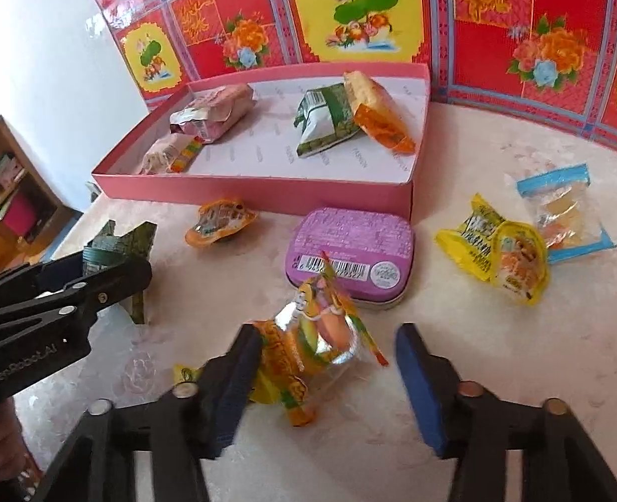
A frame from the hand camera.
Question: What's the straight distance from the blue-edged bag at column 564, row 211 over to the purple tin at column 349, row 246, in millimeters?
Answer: Roughly 122 millimeters.

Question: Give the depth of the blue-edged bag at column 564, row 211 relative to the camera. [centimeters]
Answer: Roughly 12.2 centimeters.

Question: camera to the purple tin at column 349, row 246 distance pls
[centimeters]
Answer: Roughly 13.8 centimeters.

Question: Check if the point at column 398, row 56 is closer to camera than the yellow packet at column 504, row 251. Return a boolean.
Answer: False

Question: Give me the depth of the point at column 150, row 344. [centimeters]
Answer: Roughly 14.8 centimeters.

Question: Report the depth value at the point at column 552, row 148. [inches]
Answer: Roughly 6.8 inches.

